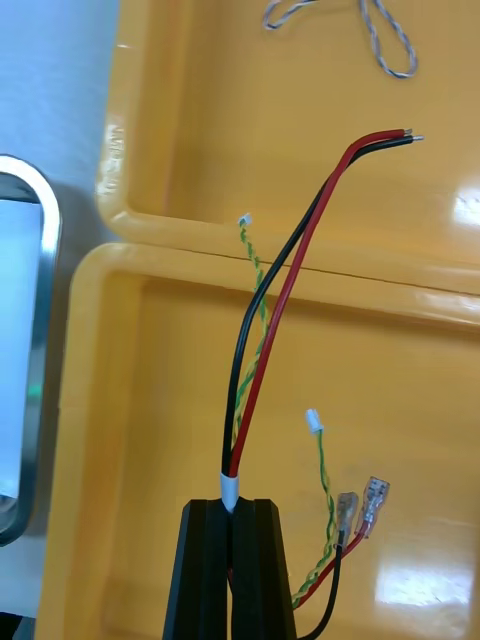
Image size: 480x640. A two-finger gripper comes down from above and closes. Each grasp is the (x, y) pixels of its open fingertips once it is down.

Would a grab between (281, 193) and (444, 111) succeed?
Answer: Yes

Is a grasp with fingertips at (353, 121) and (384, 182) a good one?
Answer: Yes

